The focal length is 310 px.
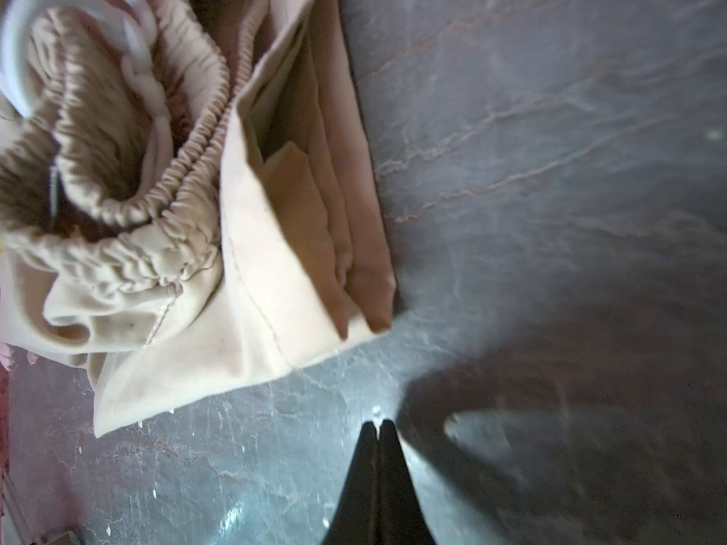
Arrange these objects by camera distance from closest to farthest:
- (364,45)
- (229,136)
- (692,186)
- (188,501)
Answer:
(692,186), (229,136), (364,45), (188,501)

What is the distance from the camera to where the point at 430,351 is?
9.5cm

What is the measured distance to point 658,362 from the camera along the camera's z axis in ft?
0.21

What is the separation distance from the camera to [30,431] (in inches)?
16.10

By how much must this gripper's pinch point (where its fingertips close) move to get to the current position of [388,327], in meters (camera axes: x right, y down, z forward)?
(0.006, -0.031, 0.005)

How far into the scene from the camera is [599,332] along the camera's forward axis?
0.07 metres

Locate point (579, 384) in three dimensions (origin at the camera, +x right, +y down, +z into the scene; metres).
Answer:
(0.053, 0.026, 0.074)

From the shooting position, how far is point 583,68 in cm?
7.1

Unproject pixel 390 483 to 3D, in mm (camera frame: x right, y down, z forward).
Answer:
(6, 44, 69)

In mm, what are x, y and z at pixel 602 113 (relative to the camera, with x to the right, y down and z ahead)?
(56, -35, 69)

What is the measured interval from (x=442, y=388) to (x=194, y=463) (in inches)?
6.38

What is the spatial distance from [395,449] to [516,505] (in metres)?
0.04

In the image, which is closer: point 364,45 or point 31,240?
point 31,240

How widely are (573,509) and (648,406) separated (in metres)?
0.03

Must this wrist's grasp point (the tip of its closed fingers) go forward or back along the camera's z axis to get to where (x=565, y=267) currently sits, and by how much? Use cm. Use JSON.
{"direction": "back", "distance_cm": 2.1}

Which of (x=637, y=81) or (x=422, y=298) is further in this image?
(x=422, y=298)

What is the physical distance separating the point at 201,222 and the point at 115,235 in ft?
0.07

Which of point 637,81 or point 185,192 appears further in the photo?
point 185,192

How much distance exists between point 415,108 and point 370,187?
27 mm

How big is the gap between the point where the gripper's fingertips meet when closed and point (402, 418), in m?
0.01

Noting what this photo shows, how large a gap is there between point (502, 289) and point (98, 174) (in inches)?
4.67

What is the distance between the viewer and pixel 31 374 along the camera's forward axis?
40.5cm

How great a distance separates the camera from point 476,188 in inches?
3.38

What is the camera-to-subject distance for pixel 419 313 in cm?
9.7

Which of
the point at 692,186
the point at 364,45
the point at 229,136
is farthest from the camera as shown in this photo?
the point at 364,45

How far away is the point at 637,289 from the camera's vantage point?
6.7 centimetres

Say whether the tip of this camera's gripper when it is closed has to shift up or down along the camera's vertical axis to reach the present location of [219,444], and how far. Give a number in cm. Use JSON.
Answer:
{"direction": "down", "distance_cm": 3.5}
